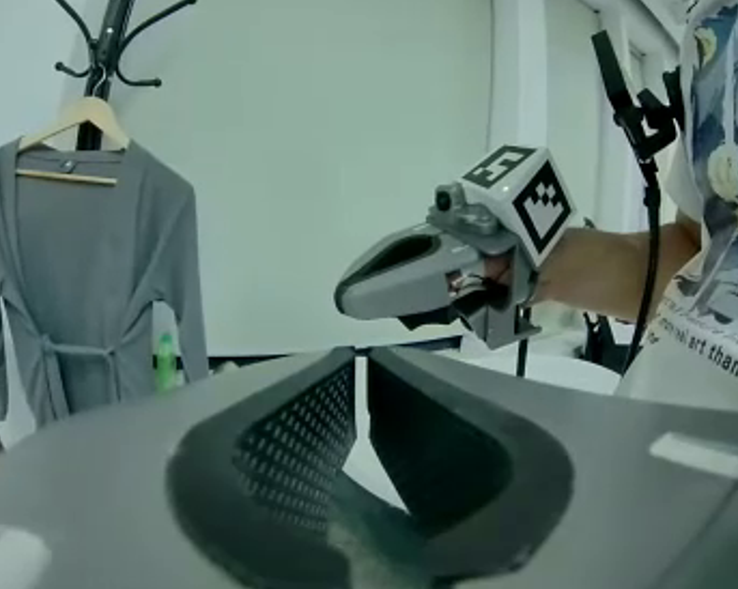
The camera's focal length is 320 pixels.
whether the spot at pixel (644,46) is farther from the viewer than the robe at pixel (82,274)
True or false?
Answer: True
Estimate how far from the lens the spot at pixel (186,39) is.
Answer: 695 millimeters from the camera.
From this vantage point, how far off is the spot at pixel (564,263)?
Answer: I'd estimate 258 millimeters.
